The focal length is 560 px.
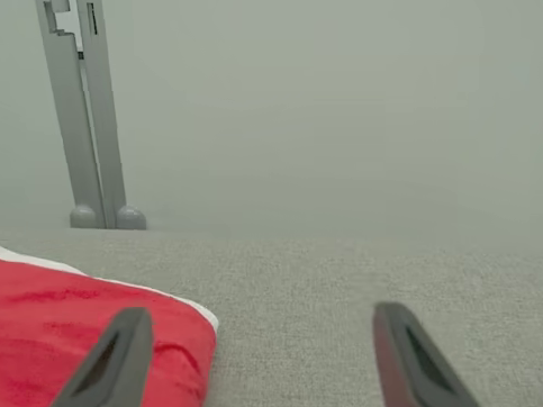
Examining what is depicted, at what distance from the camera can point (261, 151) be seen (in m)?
0.74

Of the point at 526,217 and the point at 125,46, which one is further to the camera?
the point at 526,217

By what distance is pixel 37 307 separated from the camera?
24.8cm

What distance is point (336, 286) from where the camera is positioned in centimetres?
37.1

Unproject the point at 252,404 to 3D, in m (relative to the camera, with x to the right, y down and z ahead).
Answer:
(-0.009, 0.099, 0.264)

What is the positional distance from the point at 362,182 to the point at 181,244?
1.310ft

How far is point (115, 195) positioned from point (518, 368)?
59.6 cm

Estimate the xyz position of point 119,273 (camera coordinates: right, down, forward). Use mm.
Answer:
(-103, 48, 371)

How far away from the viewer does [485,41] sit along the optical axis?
0.70m

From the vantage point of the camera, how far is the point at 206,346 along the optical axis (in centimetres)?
26.9

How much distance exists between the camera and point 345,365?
29.4cm

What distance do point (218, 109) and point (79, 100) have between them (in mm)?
178

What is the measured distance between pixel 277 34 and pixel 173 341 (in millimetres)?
514

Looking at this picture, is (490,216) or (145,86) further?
(490,216)

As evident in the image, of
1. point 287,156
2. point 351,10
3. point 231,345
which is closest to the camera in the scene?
point 231,345

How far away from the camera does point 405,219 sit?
79.0 centimetres

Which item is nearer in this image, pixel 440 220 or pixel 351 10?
pixel 351 10

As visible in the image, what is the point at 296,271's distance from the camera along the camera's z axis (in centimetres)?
38.7

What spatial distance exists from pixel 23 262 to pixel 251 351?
13.1cm

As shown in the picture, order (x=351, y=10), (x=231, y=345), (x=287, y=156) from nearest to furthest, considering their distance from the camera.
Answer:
1. (x=231, y=345)
2. (x=351, y=10)
3. (x=287, y=156)

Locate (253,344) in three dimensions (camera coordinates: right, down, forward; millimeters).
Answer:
(-10, 80, 306)

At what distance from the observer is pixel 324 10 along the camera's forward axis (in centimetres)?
67.8

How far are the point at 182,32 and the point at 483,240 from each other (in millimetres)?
497
